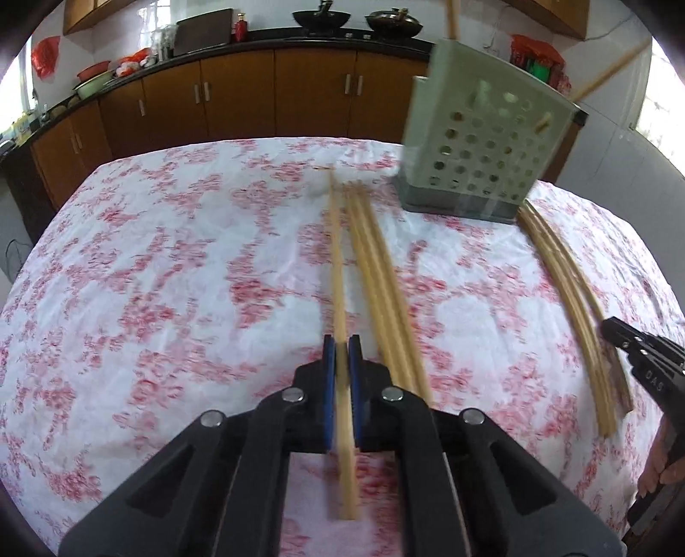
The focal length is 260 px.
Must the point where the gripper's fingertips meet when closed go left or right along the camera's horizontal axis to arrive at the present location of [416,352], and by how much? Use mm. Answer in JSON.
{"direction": "right", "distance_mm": 39}

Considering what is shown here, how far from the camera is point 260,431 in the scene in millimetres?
61

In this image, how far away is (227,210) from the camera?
189 millimetres

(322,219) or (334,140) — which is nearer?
(322,219)

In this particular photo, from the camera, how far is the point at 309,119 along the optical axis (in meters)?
1.130

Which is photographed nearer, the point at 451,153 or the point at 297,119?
the point at 451,153

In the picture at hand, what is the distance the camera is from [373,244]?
177mm

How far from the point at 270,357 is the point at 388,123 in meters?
1.359

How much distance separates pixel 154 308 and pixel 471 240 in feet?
0.767

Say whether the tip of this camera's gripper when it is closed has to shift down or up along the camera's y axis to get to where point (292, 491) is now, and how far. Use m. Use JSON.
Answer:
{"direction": "down", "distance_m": 0.056}

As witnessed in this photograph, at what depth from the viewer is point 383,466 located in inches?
3.72

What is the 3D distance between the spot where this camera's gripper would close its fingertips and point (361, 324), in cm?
1.8

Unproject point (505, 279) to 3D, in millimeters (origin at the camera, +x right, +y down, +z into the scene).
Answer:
(124, -1, 172)

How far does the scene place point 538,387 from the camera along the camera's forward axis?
119mm

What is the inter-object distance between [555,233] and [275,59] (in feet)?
4.159

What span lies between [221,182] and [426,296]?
200 millimetres

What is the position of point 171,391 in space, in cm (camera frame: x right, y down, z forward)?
(-8.5, 5.6, 10.3)

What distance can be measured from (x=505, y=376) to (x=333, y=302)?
111mm

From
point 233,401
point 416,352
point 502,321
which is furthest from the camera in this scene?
point 502,321

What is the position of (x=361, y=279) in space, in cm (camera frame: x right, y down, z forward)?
(1.3, -0.1, 15.8)

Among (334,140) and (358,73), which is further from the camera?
(358,73)

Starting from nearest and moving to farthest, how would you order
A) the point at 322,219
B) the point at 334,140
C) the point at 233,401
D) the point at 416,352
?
the point at 233,401 → the point at 416,352 → the point at 322,219 → the point at 334,140

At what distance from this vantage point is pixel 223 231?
0.175 metres

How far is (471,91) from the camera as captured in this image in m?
0.122

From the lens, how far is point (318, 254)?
0.169 meters

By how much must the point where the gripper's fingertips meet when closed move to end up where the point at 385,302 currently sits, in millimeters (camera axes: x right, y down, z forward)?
(25, -22, 16)

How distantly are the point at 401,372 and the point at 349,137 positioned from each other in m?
1.350
